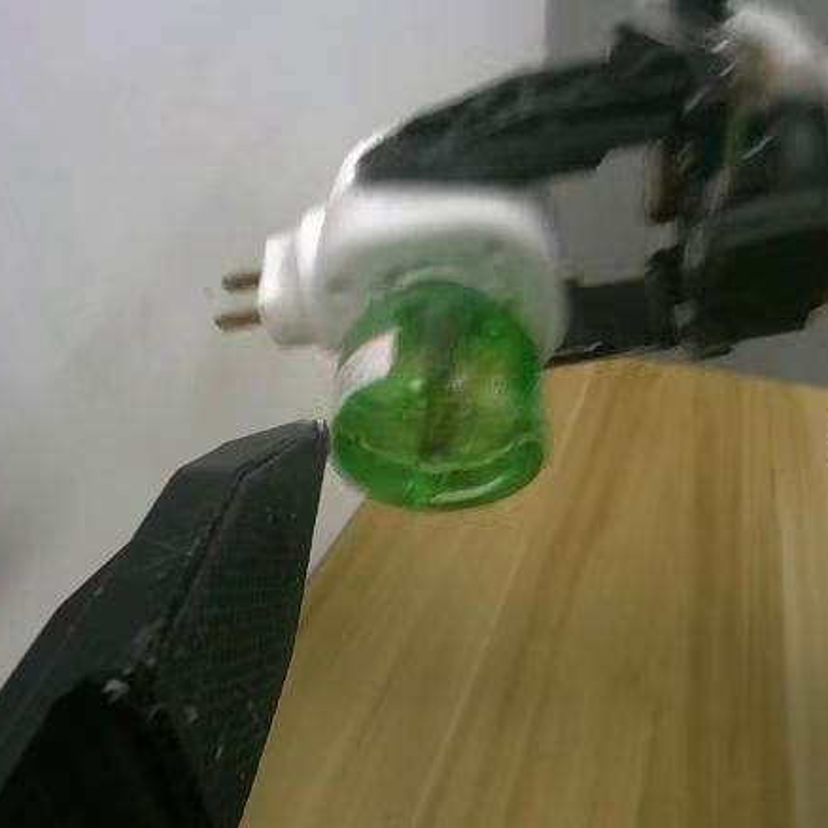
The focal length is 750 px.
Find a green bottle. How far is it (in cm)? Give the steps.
Pixel: (439, 399)
Edge pixels: (437, 280), (437, 507)
Size in the image = 507 − 280 = 227 px
True size ≈ 3.9 cm
Depth = focal length × true size ÷ size in the image = 750 × 3.9 ÷ 227 = 12.9 cm
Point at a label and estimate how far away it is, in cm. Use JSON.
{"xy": [367, 365], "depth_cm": 12.1}
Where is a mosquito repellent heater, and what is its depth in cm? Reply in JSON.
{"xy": [426, 265], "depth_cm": 13.2}
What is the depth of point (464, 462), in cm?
12.4
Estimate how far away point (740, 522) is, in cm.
44.2
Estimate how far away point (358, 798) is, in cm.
28.5
